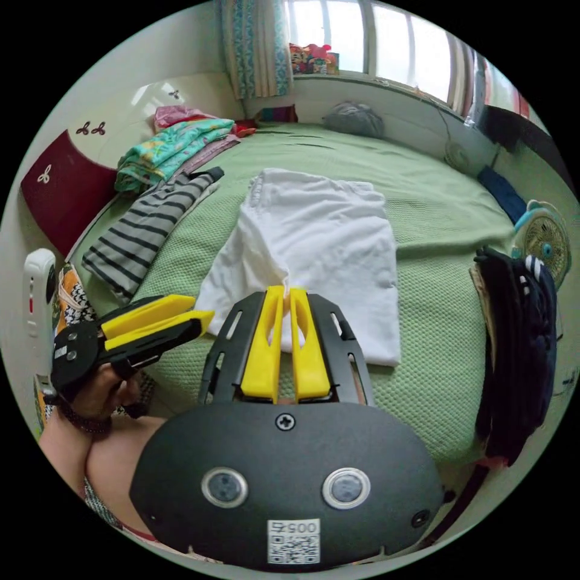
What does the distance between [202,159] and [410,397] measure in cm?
98.6

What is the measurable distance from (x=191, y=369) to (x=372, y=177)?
2.059ft

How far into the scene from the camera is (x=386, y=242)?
0.24m

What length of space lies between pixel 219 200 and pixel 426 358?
501 mm

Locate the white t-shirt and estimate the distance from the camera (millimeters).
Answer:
[320, 241], 252 millimeters

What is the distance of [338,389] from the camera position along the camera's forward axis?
0.06 meters

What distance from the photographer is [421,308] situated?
0.700 feet

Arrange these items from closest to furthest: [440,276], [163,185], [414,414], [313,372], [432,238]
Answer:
[313,372]
[414,414]
[440,276]
[432,238]
[163,185]

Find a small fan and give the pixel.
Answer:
[544, 235]

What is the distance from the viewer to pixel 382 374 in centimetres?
17.7

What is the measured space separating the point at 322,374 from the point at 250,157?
75.9 centimetres

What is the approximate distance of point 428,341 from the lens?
0.19 meters

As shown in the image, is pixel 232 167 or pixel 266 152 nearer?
pixel 232 167

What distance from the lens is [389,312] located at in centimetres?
20.3

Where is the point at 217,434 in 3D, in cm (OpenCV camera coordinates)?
(-2.3, 4.5, 4.0)

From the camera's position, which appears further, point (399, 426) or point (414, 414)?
point (414, 414)

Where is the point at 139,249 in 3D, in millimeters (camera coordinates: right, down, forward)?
(-325, -93, 274)

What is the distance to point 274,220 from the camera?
277mm

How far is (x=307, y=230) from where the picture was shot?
0.27 meters
